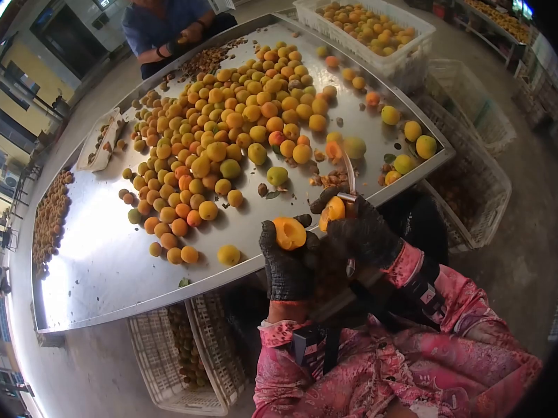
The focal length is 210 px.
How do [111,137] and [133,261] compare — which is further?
[111,137]

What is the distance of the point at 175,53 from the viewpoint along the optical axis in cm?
67.4

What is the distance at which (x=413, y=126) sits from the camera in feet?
1.35

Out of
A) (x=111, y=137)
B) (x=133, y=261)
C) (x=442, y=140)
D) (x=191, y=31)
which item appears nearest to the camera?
(x=442, y=140)

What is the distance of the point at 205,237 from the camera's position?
0.50 meters

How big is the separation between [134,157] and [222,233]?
49.9 cm

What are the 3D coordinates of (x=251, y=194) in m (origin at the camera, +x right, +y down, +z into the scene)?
(-0.066, -0.034, 0.503)

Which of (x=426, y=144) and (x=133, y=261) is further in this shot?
(x=133, y=261)

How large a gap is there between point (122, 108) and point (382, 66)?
116.1 cm

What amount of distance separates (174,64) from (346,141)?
0.88 m

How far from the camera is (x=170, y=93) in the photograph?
0.72 meters

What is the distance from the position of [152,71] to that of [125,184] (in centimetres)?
59.8

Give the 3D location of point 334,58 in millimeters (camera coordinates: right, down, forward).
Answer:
(188, -472, 541)

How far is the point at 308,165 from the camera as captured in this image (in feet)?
1.59

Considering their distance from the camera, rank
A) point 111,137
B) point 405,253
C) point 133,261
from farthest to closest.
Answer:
point 111,137 > point 133,261 > point 405,253

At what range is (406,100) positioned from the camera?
41.0 cm

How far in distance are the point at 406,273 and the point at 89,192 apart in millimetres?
1068

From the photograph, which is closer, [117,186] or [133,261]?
[133,261]

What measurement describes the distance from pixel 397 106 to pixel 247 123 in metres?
0.42

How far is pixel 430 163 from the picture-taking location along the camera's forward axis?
0.37m

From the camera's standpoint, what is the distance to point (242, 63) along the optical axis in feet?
2.18

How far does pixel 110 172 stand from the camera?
0.69 m

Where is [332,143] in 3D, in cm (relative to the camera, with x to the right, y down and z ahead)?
(12.2, -14.5, 45.6)
